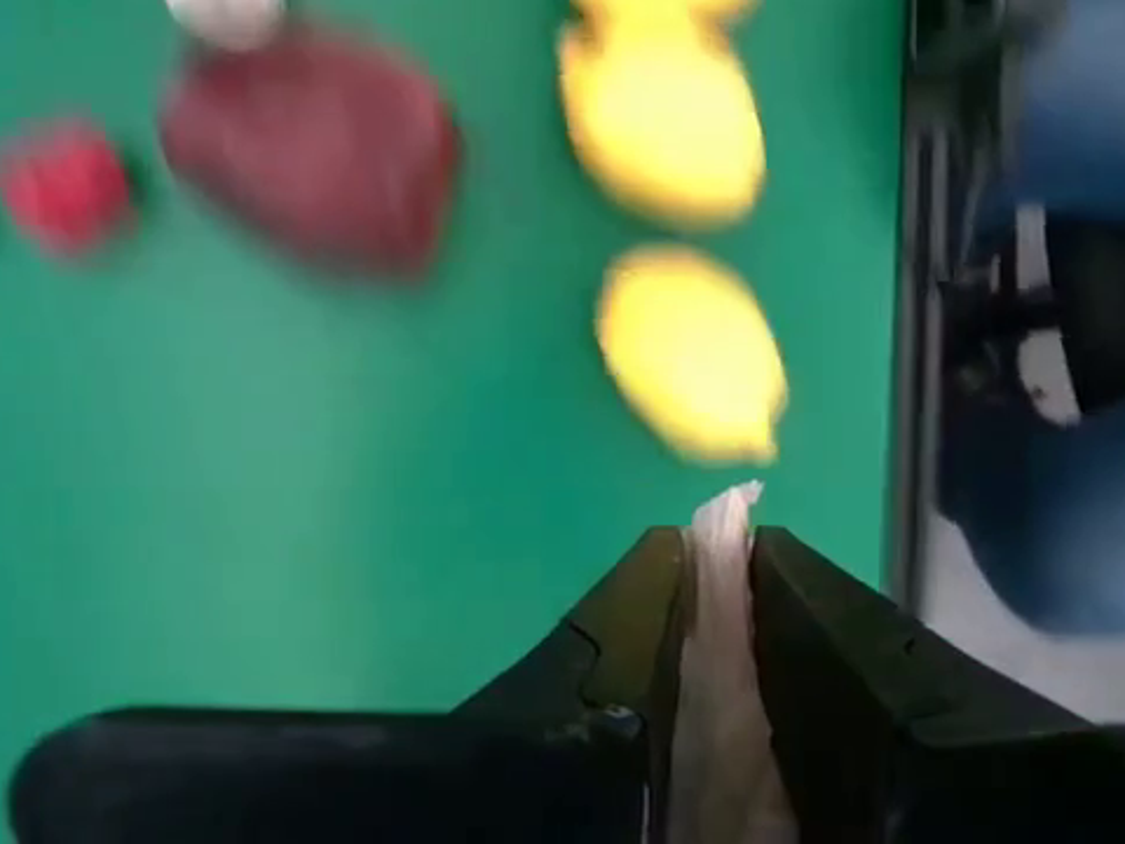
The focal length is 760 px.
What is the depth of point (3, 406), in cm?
21.7
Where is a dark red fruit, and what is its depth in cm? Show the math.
Pixel: (305, 130)
Endpoints: (164, 106), (451, 183)
Size in pixels = √((451 − 164)² + (183 − 106)²) = 297 px
Real size ≈ 7.5 cm
Depth = focal length × real size ÷ size in pixels = 760 × 7.5 ÷ 297 = 19.2 cm
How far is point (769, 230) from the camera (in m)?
0.275
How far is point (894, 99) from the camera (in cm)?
28.4
